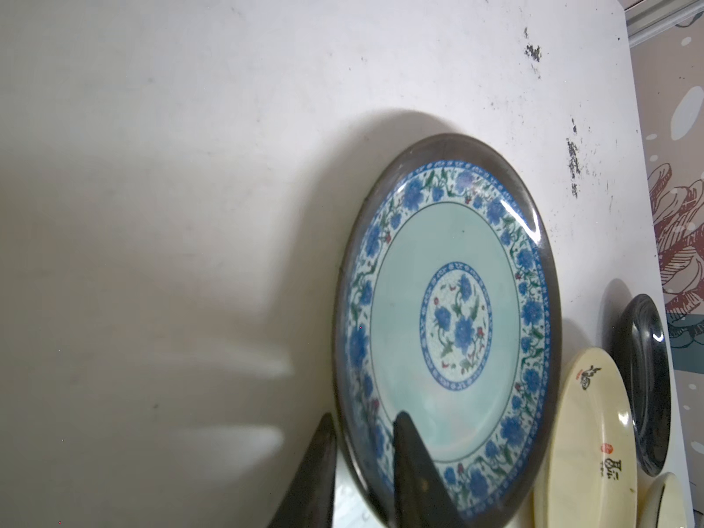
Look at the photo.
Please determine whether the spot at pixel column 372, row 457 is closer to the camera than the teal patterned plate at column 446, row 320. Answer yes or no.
Yes.
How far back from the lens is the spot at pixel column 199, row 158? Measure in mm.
81
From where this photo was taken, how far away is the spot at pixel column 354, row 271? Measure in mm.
95
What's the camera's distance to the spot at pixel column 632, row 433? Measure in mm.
227
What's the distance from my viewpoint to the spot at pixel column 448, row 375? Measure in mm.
131
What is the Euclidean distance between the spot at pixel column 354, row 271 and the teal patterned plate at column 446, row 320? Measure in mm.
60
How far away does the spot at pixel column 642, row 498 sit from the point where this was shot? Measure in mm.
284
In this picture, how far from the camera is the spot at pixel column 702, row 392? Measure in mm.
436
